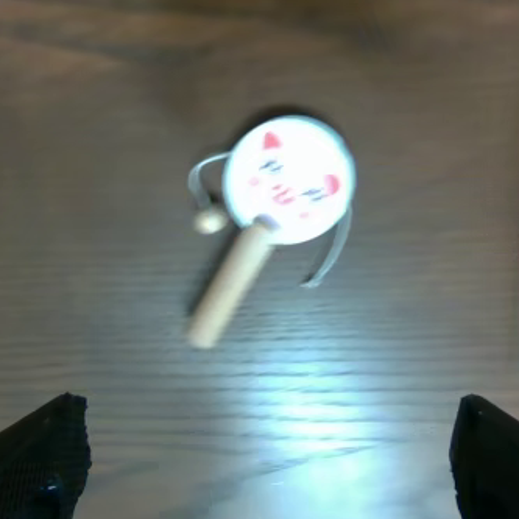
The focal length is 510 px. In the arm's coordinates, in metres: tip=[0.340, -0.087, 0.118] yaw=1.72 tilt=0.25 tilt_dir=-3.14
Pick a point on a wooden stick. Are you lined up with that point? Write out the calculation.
Wooden stick: at (229, 287)
Spot straight below the gripper: (251, 266)
Gap right in the picture ~ -0.009 m
Gap up in the picture ~ -0.009 m
Picture right, in the arm's axes = (cos(yaw), sin(yaw)) = (cos(1.72), sin(1.72)) = (-0.149, 0.989)
Picture up, in the arm's axes = (-sin(yaw), cos(yaw)) = (-0.989, -0.149)
Move = gap right * picture right + gap up * picture up = -0.009 * (-0.149, 0.989) + (-0.009) * (-0.989, -0.149) = (0.010, -0.008) m
New position = tip + move = (0.340, -0.087) + (0.010, -0.008) = (0.350, -0.095) m
Distance to move = sqrt(0.010**2 + (-0.008)**2) = 0.013 m
Lined up (within 0.02 m)? 0.013 < 0.02, so yes
